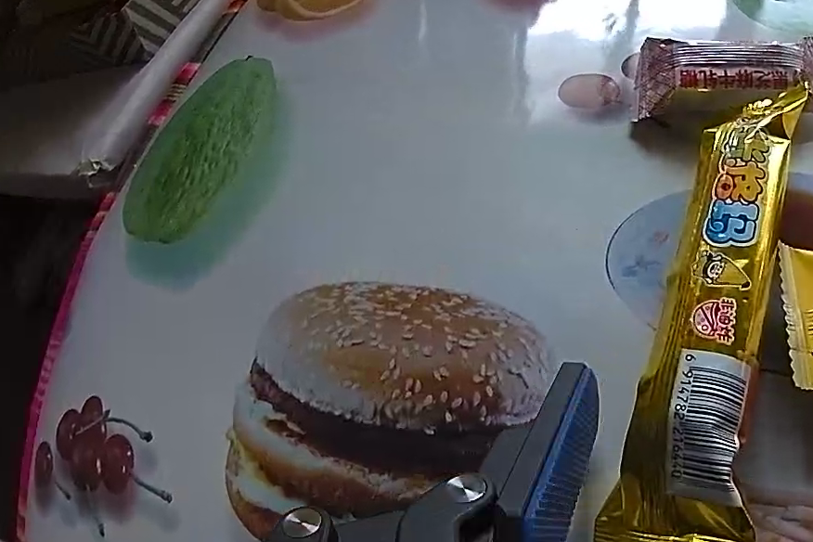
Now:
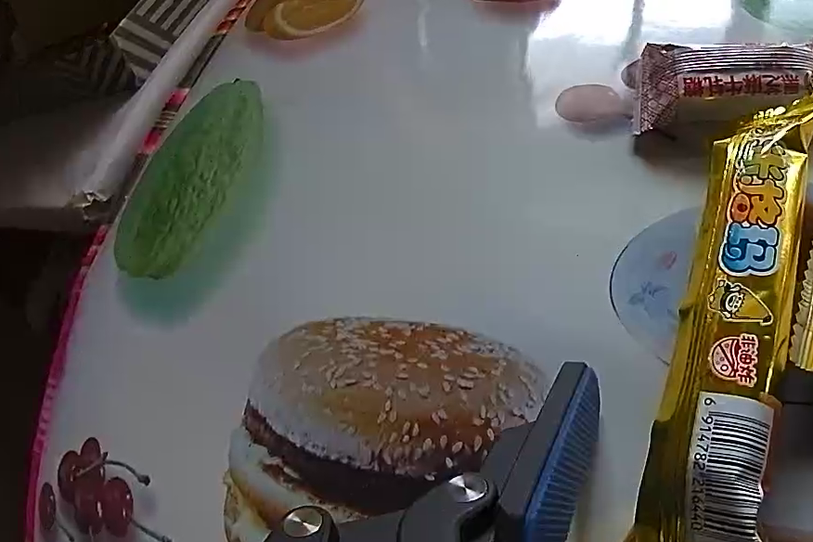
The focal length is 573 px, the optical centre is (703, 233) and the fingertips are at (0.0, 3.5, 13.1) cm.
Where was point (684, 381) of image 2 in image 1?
[668, 341]
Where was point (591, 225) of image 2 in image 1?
[586, 205]
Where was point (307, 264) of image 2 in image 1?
[317, 232]
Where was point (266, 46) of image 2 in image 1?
[279, 26]
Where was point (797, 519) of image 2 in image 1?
[776, 478]
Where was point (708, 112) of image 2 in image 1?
[701, 103]
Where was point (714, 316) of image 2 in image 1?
[696, 281]
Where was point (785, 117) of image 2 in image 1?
[770, 107]
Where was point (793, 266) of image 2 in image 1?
[773, 241]
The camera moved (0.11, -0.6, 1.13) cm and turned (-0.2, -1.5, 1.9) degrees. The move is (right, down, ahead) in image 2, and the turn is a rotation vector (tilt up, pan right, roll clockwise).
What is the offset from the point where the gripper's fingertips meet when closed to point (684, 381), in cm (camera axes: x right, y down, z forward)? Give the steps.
Match in image 1: (668, 341)
Lens distortion: small
With the camera's turn undone = (668, 341) rotated by (0.2, 1.5, -1.9) degrees = (687, 340)
Shift in y = 340 - 381 = -41 px
Pixels from centre = 340 - 233 = 107 px
Depth = (focal length × move down - pixels from centre × move ahead) / shift = (573 × (-0.6) - 107 × 1.13) / (-41) = (-343.8 - 120.91) / (-41) = -464.71 / (-41) = 11.3 cm
Right of the camera = (x - centre x) × depth / focal length = (684 - 703) × 11.3 / 573 = -0.4 cm
Down from the camera = (y - centre y) × depth / focal length = (381 - 233) × 11.3 / 573 = 2.9 cm
From the fingertips = (right, down, depth) - fingertips = (-0.4, 2.9, 11.3) - (0.0, 3.5, 13.1) = (-0.4, -0.6, -1.8) cm
Between the fingers? yes
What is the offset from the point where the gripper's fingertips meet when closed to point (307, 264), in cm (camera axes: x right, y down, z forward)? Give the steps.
Match in image 1: (317, 232)
Lens distortion: too large to triangulate
Depth ≈ 13.5 cm
Right of the camera ≈ -11.3 cm
Down from the camera ≈ 0.9 cm
From the fingertips = (right, down, depth) - fingertips = (-11.3, 0.9, 13.5) - (0.0, 3.5, 13.1) = (-11.3, -2.6, 0.4) cm
Between the fingers? no
